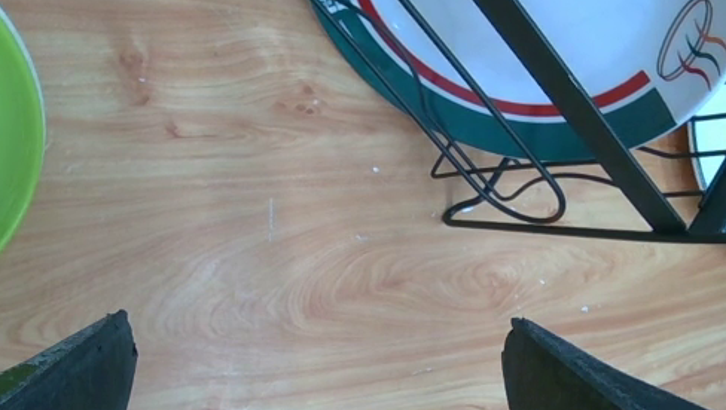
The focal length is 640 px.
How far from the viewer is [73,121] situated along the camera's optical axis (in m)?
0.282

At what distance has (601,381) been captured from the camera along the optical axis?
4.05 inches

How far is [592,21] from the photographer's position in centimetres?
28.8

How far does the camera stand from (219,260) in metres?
0.313

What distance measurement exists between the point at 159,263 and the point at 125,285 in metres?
0.019

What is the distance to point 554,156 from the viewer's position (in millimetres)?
340

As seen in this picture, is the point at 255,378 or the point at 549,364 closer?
the point at 549,364

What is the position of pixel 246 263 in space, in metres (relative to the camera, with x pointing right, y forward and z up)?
(-0.059, 0.321, -0.030)

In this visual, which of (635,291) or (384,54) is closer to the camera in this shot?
(384,54)

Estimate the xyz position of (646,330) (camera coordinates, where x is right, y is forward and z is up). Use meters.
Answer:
(0.212, 0.488, -0.095)

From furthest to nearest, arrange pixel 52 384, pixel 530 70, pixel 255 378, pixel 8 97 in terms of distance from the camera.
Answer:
pixel 255 378, pixel 8 97, pixel 530 70, pixel 52 384

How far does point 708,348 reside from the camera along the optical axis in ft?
1.742

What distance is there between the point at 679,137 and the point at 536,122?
23.9 centimetres

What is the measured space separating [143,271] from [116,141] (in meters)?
0.061

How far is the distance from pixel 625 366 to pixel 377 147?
0.260 meters

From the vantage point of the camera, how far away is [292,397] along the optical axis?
12.96 inches

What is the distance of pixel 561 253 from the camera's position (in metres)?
0.444

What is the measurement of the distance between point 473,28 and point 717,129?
29.7 cm

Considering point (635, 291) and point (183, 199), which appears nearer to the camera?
point (183, 199)

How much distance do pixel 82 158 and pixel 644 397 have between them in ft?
0.837

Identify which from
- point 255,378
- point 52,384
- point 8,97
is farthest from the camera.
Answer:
point 255,378

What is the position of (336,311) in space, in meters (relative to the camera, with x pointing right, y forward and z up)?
(-0.015, 0.347, -0.058)

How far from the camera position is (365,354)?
0.355 m
